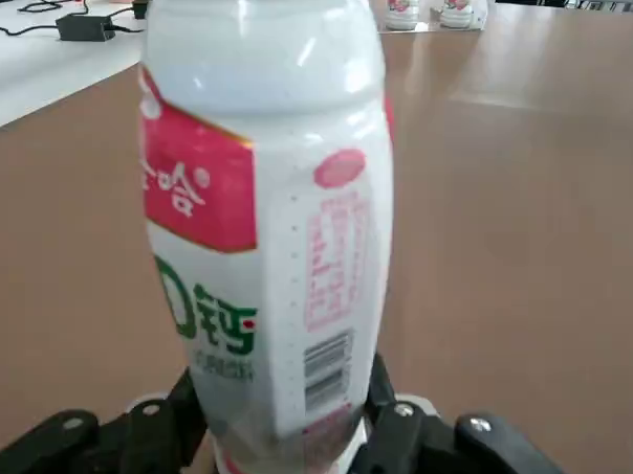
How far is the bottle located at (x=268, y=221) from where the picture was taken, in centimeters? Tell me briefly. I'd estimate 7.1cm.
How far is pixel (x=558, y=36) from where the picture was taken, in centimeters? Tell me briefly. I'd estimate 78.8cm.
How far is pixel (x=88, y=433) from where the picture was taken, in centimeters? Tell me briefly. I'd estimate 10.1cm.
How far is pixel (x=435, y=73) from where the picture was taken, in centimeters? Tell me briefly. I'd estimate 59.0cm.
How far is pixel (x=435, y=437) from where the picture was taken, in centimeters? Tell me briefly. I'd estimate 9.7cm.
